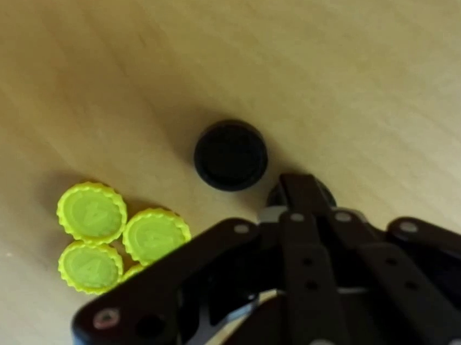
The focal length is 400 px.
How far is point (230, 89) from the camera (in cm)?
16.0
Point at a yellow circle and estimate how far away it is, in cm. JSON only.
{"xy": [156, 234], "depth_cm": 18.7}
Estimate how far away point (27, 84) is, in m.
0.164
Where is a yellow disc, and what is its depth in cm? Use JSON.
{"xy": [92, 215], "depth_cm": 18.4}
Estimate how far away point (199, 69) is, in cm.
15.8
